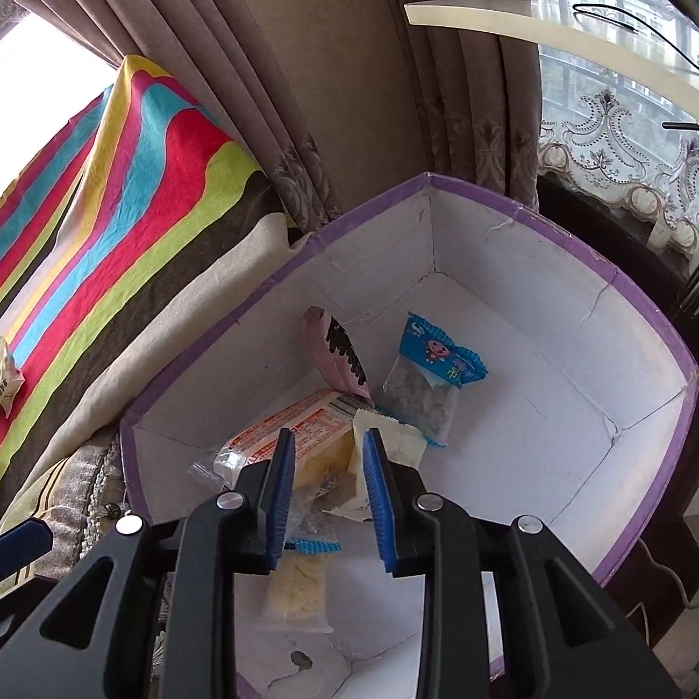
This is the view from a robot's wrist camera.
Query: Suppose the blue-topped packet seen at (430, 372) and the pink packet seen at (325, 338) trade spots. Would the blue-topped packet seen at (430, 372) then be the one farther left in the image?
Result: yes
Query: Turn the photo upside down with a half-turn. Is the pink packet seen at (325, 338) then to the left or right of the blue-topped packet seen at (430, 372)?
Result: right
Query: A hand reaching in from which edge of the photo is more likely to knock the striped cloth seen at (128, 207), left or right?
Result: left
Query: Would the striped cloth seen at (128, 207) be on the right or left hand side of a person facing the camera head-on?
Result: right
